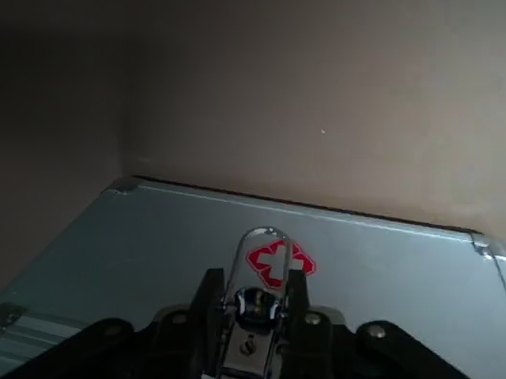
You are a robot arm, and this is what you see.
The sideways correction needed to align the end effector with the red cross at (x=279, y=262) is 0.009 m right.
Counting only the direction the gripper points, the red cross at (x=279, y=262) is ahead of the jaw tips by 0.028 m.
